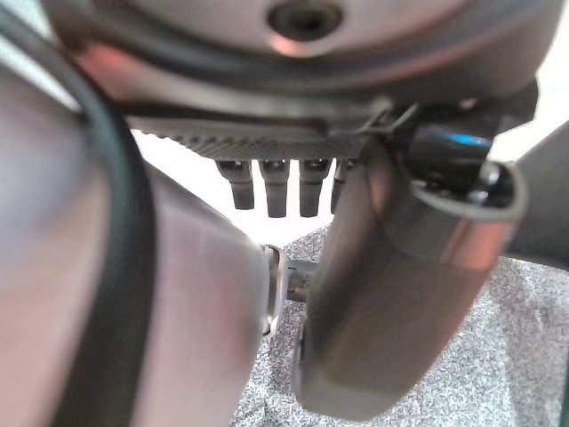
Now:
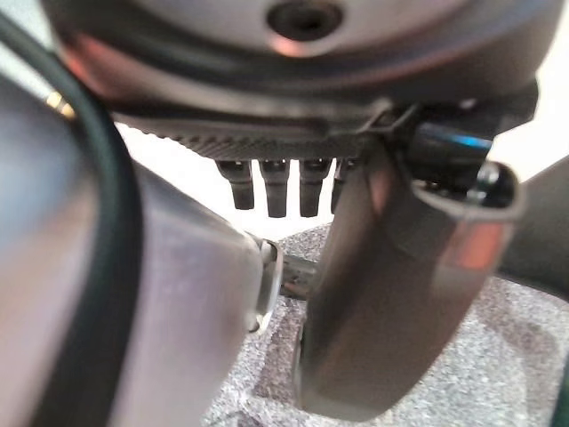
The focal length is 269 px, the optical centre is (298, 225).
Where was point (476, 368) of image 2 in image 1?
[497, 349]
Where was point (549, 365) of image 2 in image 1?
out of view
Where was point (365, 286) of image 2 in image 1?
on the gripper
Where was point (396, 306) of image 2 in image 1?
on the gripper
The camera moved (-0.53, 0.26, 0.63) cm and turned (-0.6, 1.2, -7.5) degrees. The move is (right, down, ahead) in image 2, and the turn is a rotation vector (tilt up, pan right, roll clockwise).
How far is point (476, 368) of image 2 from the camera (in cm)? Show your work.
Same point in image 1: (497, 349)
Lens distortion: small
With the camera's turn undone = (497, 349) rotated by (0.6, -1.2, 7.5) degrees = (470, 368)
Parallax in x = 470 − 476 = -6 px, too small to triangulate
Estimated depth ≈ 46.3 cm
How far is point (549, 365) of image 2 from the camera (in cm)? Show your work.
Same point in image 1: out of view, so can't triangulate
Estimated depth ≈ 47.4 cm
